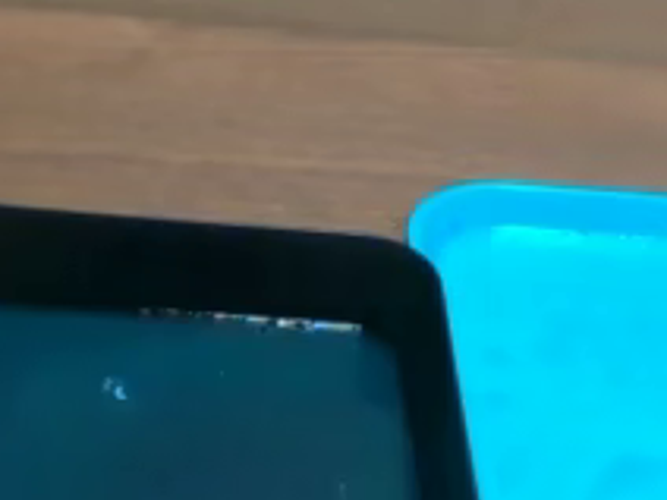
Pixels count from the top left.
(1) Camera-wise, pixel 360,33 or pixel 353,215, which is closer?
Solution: pixel 353,215
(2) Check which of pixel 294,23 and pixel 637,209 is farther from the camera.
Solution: pixel 294,23
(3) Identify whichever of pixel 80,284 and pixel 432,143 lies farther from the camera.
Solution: pixel 432,143
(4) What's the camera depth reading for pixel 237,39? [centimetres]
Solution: 59
